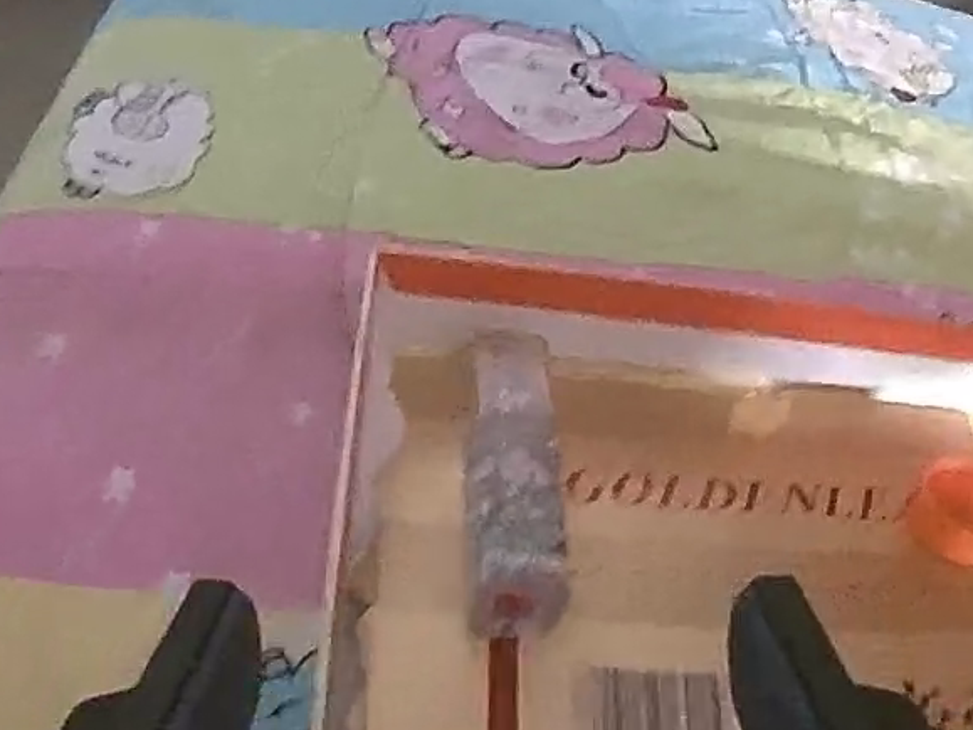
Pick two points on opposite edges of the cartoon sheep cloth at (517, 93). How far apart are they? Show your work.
Actual size: about 11.6 cm
Opposite edges: (399, 80), (696, 114)
Apparent size = sqrt((696 - 399)^2 + (114 - 80)^2) = 299 px
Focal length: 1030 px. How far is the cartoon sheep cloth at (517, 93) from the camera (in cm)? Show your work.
Depth = focal length * actual size / apparent size = 1030 * 11.6 / 299 = 40.0 cm
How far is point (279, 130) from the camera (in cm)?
34.5
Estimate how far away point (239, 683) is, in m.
0.10
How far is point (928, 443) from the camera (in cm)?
28.6
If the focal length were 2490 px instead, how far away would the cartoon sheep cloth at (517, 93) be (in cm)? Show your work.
Depth = focal length * actual size / apparent size = 2490 * 11.6 / 299 = 96.6 cm
